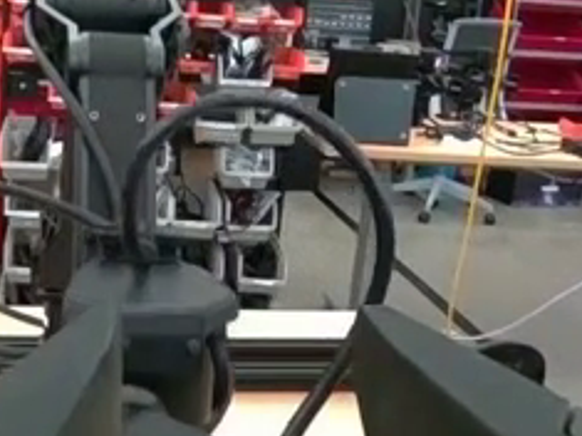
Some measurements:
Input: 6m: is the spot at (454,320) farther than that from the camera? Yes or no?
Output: no
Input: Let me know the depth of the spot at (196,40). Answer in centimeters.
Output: Roughly 230.3cm from the viewpoint.
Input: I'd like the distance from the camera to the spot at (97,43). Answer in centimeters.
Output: Around 40.3cm.
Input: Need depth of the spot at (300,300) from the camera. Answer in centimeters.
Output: 315.9cm or so.
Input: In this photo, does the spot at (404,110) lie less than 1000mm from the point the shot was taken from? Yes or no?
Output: no
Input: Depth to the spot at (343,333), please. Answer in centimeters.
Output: 85.1cm, roughly.
